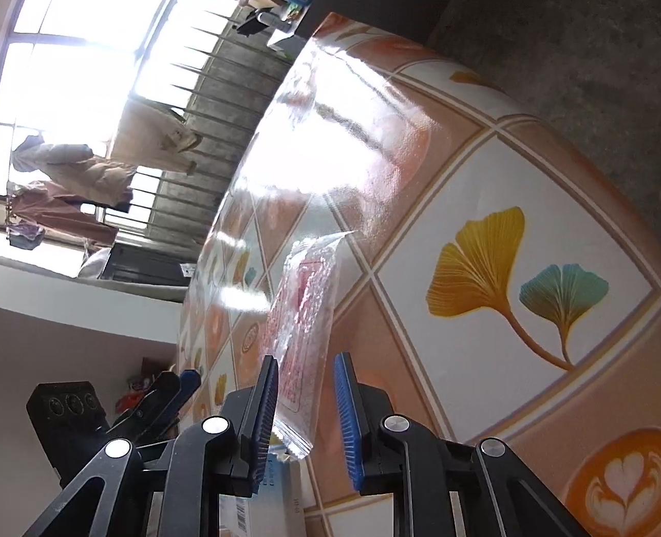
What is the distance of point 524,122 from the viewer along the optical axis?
109 millimetres

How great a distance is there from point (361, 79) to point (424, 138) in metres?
0.11

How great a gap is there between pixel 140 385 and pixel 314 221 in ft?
4.56

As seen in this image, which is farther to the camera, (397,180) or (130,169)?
(130,169)

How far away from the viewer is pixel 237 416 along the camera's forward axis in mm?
83

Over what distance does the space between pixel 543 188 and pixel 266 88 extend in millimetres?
2422

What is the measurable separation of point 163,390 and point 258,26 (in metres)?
1.81

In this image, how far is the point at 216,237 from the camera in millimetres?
464

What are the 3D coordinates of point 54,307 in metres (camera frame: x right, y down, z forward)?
(-1.128, 0.142, 0.933)

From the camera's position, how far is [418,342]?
0.395 ft

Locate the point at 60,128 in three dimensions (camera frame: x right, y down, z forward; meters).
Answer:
(-2.087, -1.166, 1.638)

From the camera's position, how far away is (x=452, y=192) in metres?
0.12

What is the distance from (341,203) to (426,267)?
0.08m

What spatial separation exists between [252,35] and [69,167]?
1485 mm

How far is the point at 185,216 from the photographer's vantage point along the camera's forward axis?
2.58 meters

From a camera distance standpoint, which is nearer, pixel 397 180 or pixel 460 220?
pixel 460 220

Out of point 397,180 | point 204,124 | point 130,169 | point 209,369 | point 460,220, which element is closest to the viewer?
point 460,220

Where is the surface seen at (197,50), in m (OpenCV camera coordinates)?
(-0.862, -1.511, 1.656)

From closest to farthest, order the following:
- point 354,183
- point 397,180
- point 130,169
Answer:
point 397,180 < point 354,183 < point 130,169

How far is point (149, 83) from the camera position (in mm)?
1712

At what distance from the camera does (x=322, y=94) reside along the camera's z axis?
264 millimetres

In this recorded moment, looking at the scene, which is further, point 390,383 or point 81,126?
point 81,126

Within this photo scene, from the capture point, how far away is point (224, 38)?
1.69 metres
